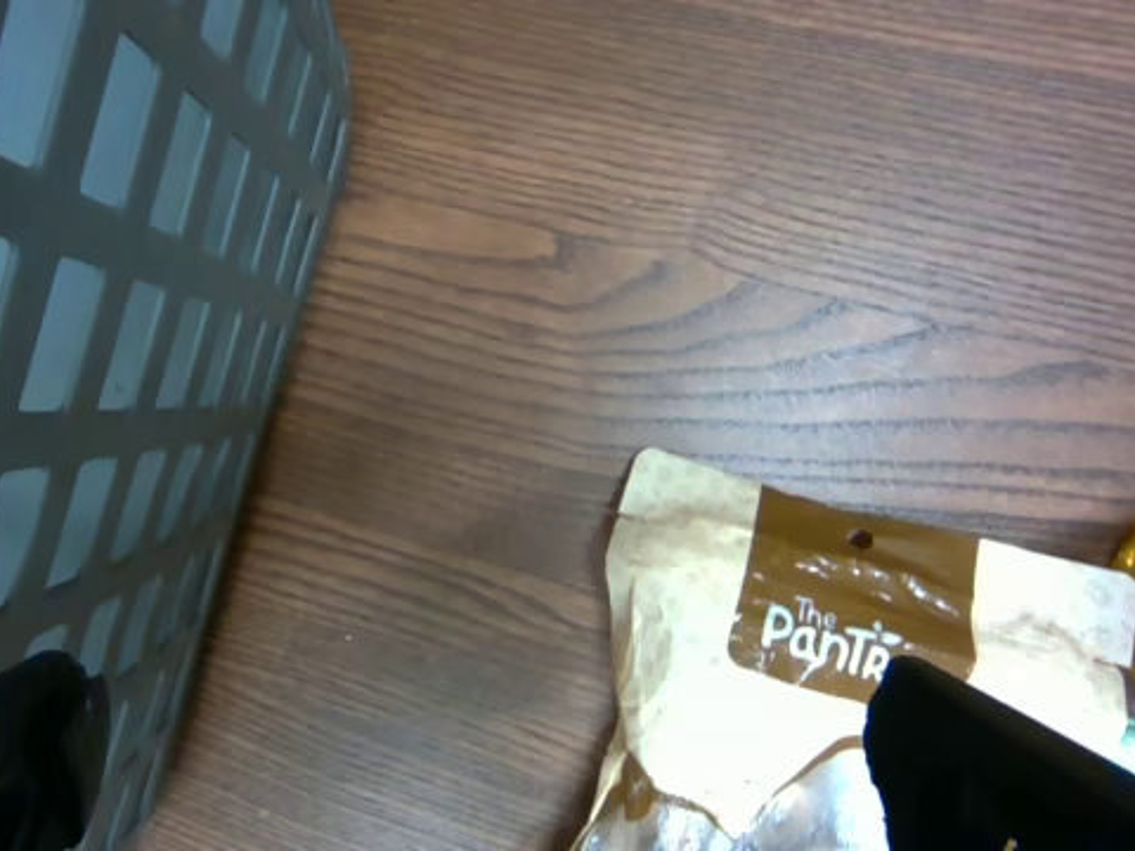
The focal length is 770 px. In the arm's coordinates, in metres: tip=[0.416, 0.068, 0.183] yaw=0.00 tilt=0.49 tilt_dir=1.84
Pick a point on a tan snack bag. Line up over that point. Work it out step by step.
Tan snack bag: at (781, 589)
Spot straight below the gripper: (530, 530)
Gap right in the image ~ 0.080 m
Gap up in the image ~ -0.013 m
Image right, in the arm's axes = (cos(yaw), sin(yaw)) = (cos(0.00), sin(0.00)) = (1.000, 0.000)
Image up, in the arm's axes = (-sin(yaw), cos(yaw)) = (0.000, 1.000)
Move = gap right * image right + gap up * image up = 0.080 * (1.000, 0.000) + (-0.013) * (0.000, 1.000) = (0.080, -0.013) m
Target = tip + move = (0.416, 0.068) + (0.080, -0.013) = (0.496, 0.055) m
Distance to move = sqrt(0.080**2 + (-0.013)**2) = 0.081 m
Lined up to begin with (within 0.02 m)? 0.081 >= 0.02, so no
